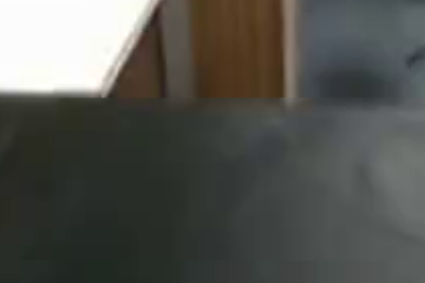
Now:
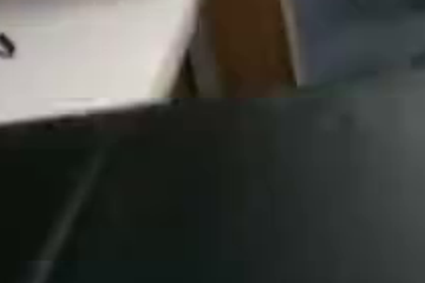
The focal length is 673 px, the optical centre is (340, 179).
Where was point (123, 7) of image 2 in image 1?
out of view
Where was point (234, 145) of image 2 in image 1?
[190, 187]
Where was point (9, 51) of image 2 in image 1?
out of view
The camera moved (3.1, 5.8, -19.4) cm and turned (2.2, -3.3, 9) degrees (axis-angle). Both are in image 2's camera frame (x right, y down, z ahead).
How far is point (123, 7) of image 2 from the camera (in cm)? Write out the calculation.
In image 1: out of view, so can't triangulate
Depth by eye ≈ 97.4 cm
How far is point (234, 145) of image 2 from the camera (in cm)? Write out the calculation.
In image 1: (190, 187)
Lens distortion: small
With the camera's turn undone = (190, 187) rotated by (-2.2, 3.3, -9) degrees = (235, 233)
Disparity in y = 233 − 145 = 88 px
Pixels from centre = 233 − 179 = 54 px
Depth = (focal length × move down − pixels from centre × move ahead) / disparity = (673 × 5.8 − 54 × (-19.4)) / 88 = (3903.4 − (-1047.6)) / 88 = 4951 / 88 = 56.3 cm
